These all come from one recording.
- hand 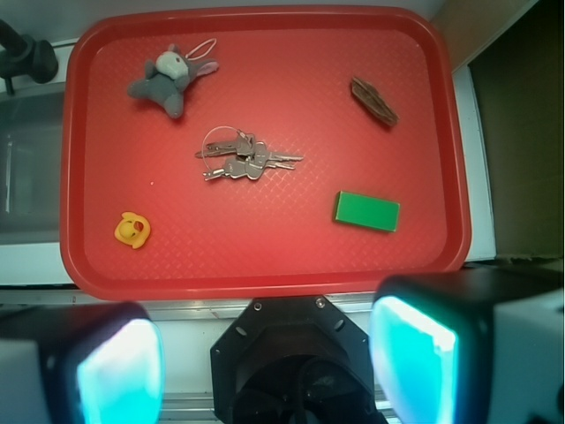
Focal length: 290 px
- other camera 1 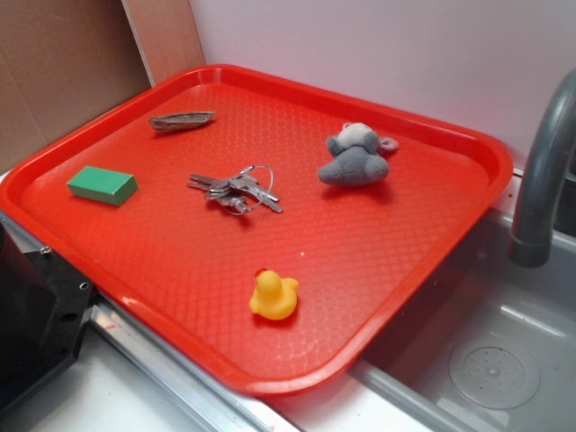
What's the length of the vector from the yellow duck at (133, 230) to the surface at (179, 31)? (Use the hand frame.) ~22.3cm.
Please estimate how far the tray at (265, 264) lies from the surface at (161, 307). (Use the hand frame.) ~11.2cm.
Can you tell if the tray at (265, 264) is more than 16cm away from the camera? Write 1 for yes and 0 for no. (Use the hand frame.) 1
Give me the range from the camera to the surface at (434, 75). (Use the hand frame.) ~30.9cm.
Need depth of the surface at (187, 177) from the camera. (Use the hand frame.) ~29.9cm.
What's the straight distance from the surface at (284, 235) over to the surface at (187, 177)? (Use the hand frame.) ~11.6cm.
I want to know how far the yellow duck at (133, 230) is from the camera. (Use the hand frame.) ~27.9cm.
